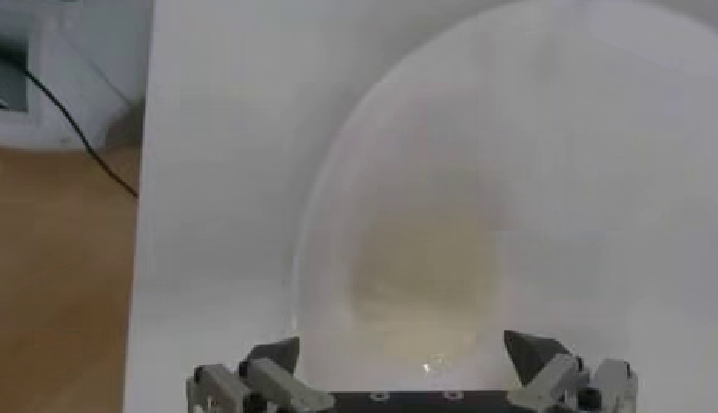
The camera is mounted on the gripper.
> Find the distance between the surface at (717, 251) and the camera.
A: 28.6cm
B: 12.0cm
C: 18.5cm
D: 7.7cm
A: 28.6cm
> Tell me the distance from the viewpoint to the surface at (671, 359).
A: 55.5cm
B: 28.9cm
B: 28.9cm
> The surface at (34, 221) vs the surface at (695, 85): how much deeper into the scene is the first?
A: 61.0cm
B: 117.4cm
A: 61.0cm
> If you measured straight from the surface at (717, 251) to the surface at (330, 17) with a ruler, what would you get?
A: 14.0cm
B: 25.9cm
B: 25.9cm
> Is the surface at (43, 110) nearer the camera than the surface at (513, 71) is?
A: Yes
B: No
B: No
